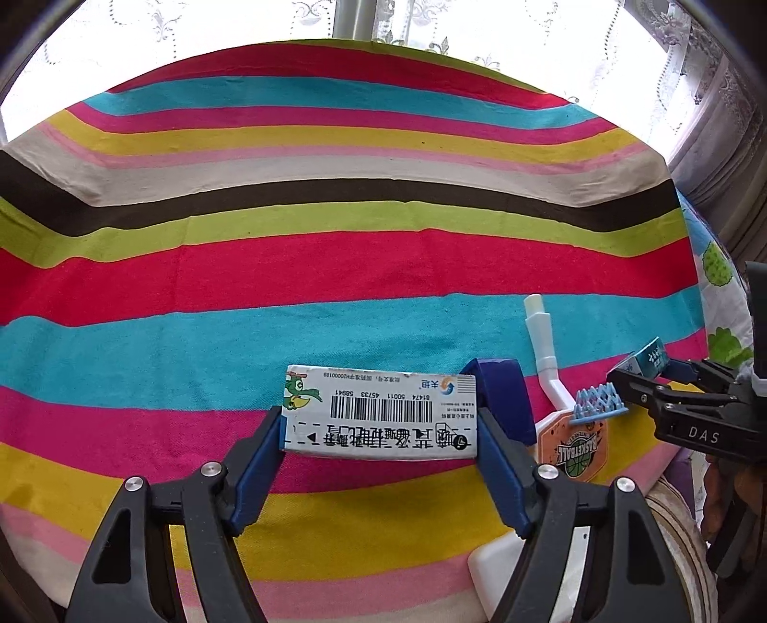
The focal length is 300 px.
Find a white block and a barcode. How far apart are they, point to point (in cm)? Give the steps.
White block: at (487, 571), depth ≈ 8.9 cm
Barcode: at (379, 408), depth ≈ 10.3 cm
Offset across the image ≈ 8.9 cm
Depth offset = 10.3 − 8.9 = 1.4 cm
Distance = √(offset across the image² + depth offset²) = √(8.9² + 1.4²) = 9.0 cm
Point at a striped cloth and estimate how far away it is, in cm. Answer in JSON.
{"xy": [336, 269], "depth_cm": 19.3}
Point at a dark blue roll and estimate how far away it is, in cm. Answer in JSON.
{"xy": [504, 384], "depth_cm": 13.4}
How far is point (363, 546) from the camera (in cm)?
10.9
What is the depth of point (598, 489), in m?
0.061
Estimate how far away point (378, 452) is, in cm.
9.6
